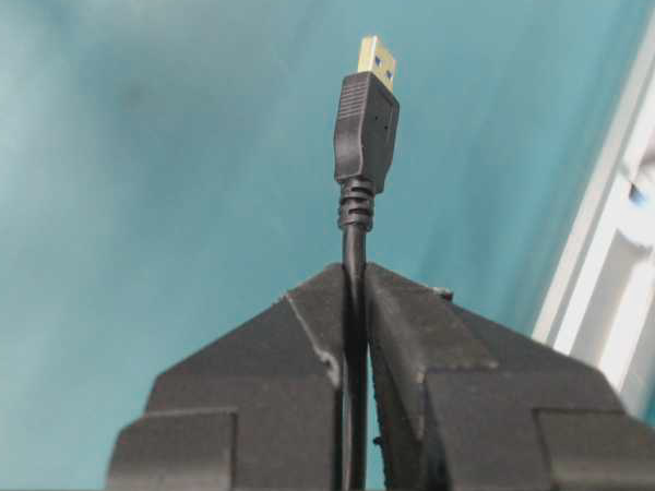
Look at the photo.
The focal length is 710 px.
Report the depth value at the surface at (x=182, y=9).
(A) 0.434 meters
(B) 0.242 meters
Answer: (B) 0.242 meters
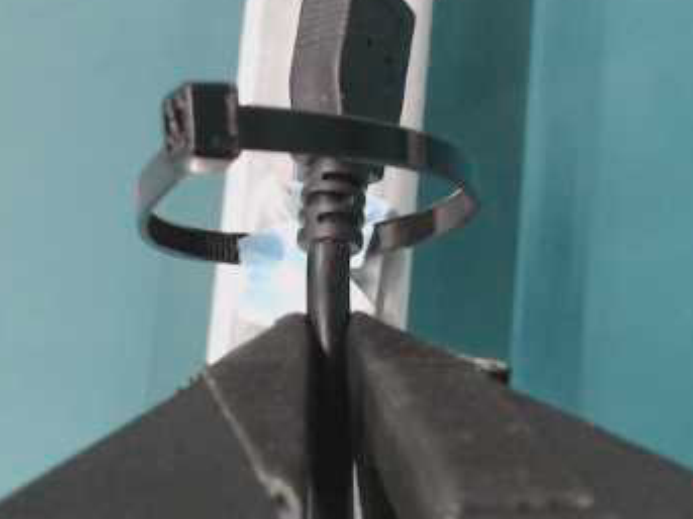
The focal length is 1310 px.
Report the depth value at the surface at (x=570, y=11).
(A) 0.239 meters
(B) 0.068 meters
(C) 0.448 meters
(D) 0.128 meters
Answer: (A) 0.239 meters
